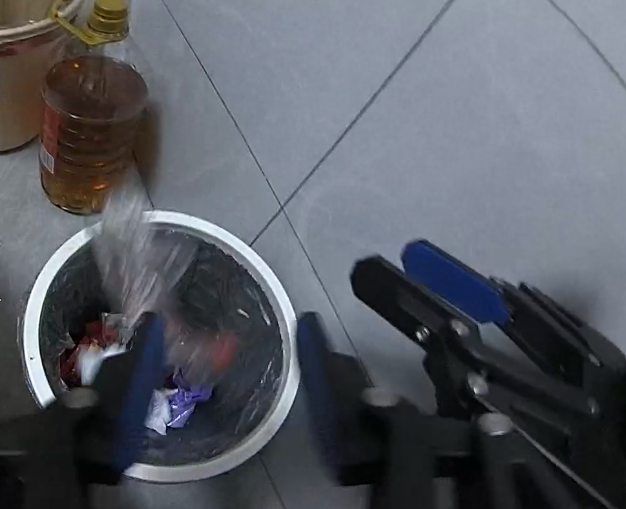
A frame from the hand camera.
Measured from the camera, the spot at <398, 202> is 29.1cm away.
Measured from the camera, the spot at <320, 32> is 29.8cm away.
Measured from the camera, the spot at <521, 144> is 21.2cm away.
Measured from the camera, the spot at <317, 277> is 37.7cm away.
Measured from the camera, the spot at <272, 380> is 36.2cm away.
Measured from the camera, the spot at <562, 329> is 15.5cm away.
